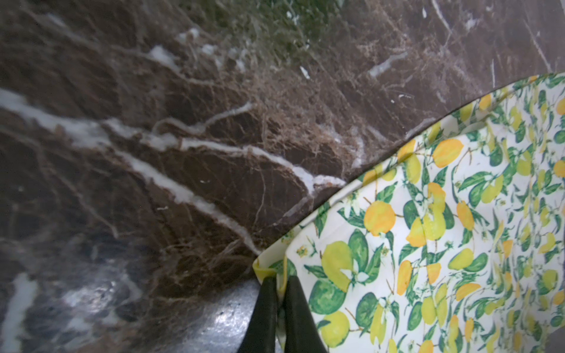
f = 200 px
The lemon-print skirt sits 12.5 centimetres from the gripper's fingertips.
